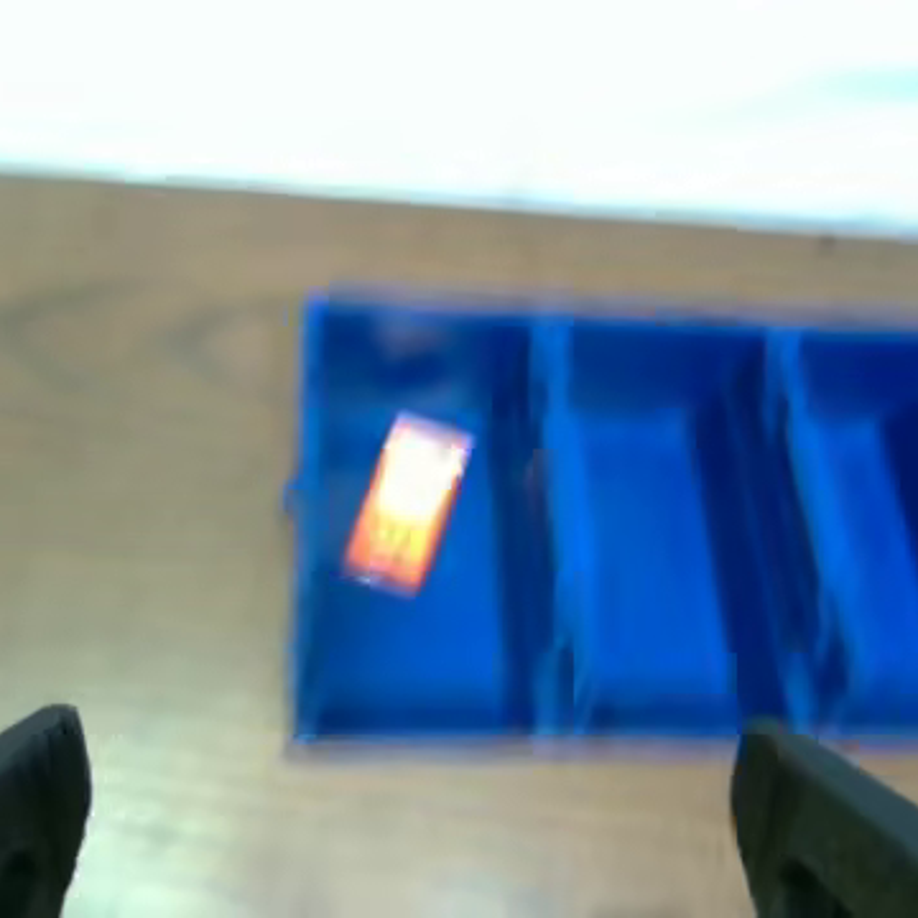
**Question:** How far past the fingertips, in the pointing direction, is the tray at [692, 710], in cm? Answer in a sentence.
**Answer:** Moving straight along its axis, the tool tip reaches the level of the tray at [692, 710] after 19.9 cm.

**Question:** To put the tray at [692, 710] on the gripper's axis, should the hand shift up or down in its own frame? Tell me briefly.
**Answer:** Go down.

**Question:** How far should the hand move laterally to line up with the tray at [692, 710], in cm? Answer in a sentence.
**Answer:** The side offset from the fingertips to the tray at [692, 710] works out to 11.3 cm right.

